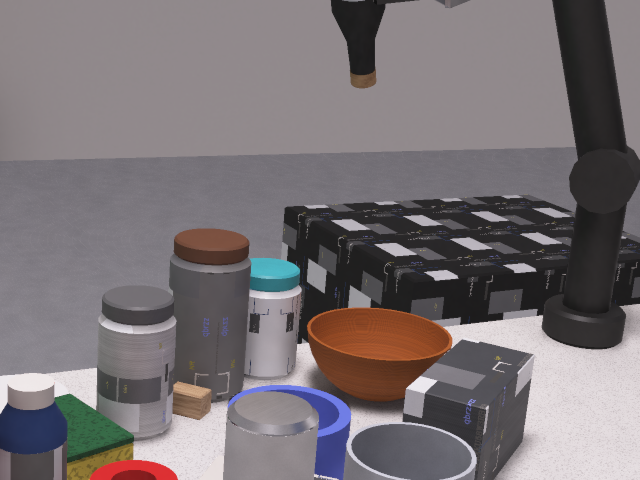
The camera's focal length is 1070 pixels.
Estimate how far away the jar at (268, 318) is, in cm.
102.7
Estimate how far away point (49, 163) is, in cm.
524.1
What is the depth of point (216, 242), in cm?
90.2
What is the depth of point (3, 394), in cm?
90.1
